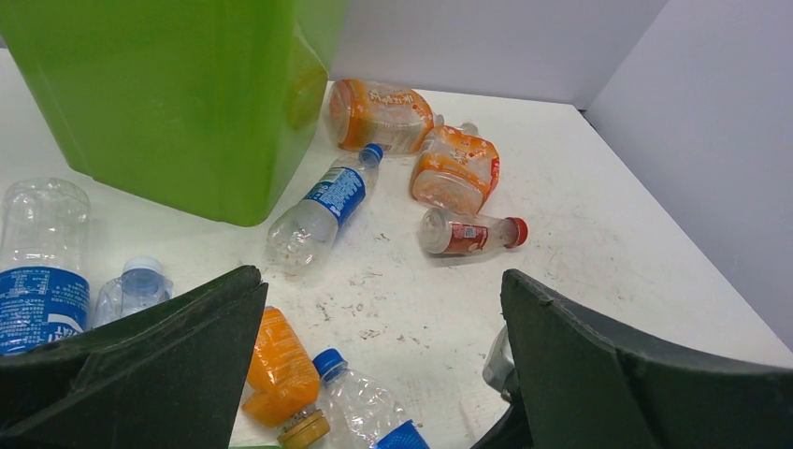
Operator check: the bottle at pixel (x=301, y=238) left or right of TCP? Left.
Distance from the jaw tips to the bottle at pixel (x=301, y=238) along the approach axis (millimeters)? About 173 mm.
